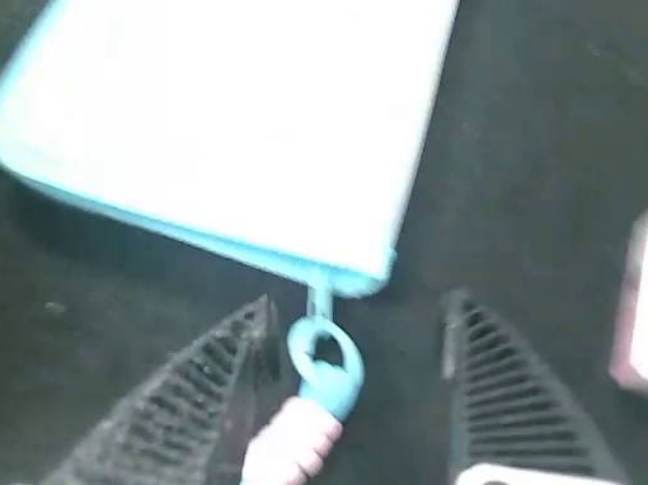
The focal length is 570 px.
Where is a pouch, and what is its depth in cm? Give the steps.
Pixel: (239, 90)
Endpoints: (36, 22), (427, 121)
Apparent size = sqrt((427 - 36)**2 + (121 - 22)**2) = 403 px
Physical size ~ 13.9 cm
Depth = focal length * physical size / apparent size = 570 * 13.9 / 403 = 19.7 cm
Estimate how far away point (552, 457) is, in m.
0.086
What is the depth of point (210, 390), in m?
0.098
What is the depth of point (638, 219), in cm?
20.5
